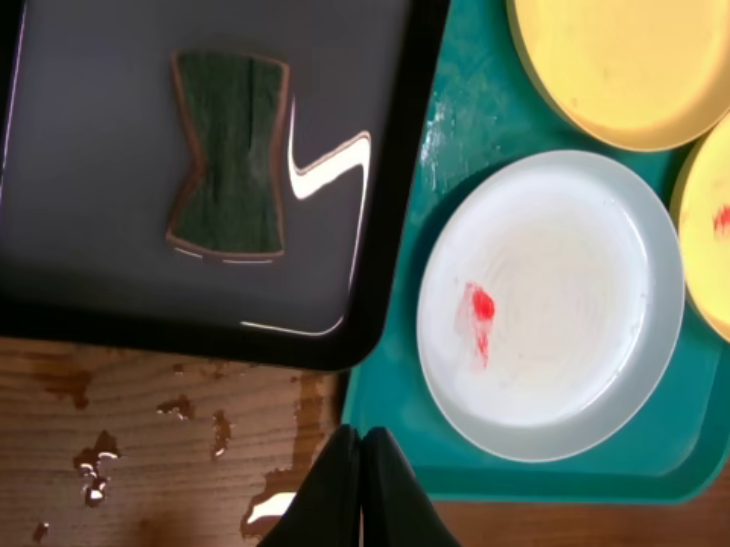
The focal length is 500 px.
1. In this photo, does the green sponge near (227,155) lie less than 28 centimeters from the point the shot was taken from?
Yes.
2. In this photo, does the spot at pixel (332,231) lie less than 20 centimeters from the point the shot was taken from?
No.
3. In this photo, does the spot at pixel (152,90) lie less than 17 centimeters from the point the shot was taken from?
No.
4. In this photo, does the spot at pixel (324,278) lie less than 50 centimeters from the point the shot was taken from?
Yes.
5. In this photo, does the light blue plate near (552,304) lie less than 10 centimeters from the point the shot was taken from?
No.
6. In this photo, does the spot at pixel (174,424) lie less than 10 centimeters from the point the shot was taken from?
No.
